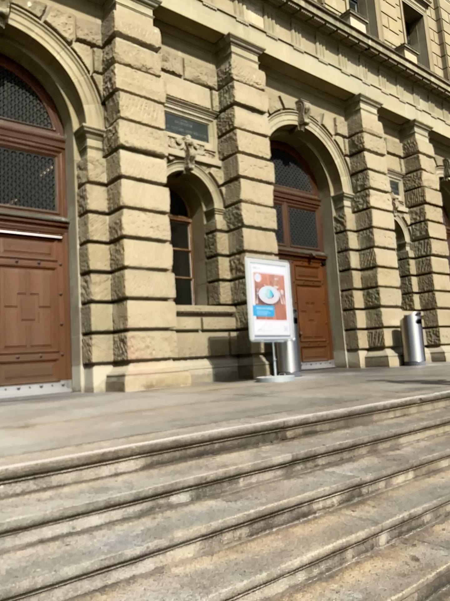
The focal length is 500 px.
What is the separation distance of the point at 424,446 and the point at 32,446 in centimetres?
268

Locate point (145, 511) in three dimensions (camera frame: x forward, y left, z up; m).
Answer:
(2.36, 0.37, -1.01)

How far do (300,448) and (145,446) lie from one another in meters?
1.03

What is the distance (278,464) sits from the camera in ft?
10.1

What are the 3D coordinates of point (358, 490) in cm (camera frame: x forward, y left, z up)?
(294, -78, -114)

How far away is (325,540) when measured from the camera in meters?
2.35

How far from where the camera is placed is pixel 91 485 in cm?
244

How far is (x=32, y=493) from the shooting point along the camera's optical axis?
2.31 meters

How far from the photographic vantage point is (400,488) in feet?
9.94

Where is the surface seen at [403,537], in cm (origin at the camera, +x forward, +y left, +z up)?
(255, -90, -123)

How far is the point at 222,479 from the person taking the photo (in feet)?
9.18

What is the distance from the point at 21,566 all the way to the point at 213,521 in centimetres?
83

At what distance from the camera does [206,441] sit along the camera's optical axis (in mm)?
3125

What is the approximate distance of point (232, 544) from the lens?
7.52 feet

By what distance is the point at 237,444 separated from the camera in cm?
322
